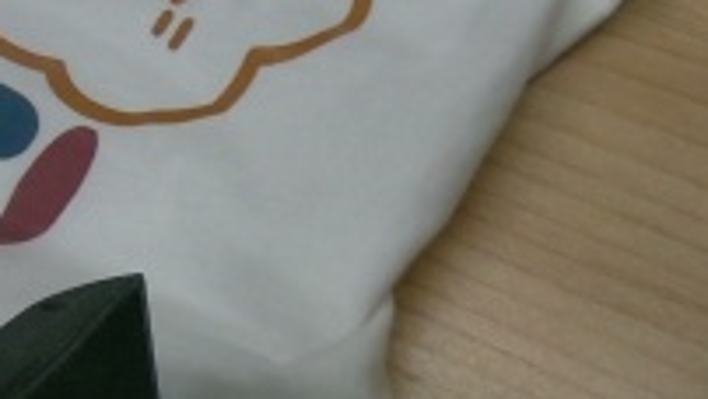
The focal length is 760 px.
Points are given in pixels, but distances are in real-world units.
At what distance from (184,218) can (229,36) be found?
0.040 meters

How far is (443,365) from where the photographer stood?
12.0cm

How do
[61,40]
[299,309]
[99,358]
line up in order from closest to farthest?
[99,358] → [299,309] → [61,40]

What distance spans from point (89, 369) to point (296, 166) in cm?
7.2

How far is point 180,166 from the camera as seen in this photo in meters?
0.143

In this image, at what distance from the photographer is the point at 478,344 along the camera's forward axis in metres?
0.121

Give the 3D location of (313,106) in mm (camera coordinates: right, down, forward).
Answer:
(-7, -17, 147)

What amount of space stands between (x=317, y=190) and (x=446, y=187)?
0.023 m

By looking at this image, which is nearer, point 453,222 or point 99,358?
point 99,358

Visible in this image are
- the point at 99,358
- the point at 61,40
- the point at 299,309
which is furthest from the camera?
the point at 61,40

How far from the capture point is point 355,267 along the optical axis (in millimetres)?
130

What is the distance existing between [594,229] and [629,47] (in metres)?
0.041

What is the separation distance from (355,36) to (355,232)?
0.138ft

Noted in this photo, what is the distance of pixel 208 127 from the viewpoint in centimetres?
14.7

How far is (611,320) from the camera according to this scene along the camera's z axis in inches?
4.70

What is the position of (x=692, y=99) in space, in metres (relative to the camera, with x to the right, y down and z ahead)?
(0.063, -0.019, 0.137)

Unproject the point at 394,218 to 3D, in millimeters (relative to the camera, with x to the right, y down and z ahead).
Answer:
(7, 3, 132)

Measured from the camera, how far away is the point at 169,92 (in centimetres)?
15.0

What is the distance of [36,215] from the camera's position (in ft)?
0.457

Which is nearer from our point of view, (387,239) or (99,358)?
(99,358)

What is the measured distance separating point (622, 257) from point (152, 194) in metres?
0.083

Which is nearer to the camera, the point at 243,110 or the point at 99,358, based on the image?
the point at 99,358

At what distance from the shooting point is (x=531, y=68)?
0.463 feet
